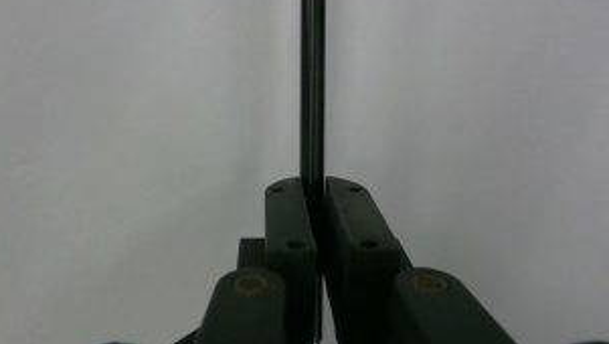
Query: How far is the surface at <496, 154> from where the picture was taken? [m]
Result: 0.135 m
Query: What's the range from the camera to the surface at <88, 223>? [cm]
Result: 12.0 cm
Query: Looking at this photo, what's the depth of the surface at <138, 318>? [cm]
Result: 12.1 cm
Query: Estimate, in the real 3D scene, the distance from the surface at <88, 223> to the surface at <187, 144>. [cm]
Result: 3.6 cm
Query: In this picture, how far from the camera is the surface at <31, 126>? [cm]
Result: 12.0 cm
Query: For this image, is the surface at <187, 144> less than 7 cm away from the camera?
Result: no
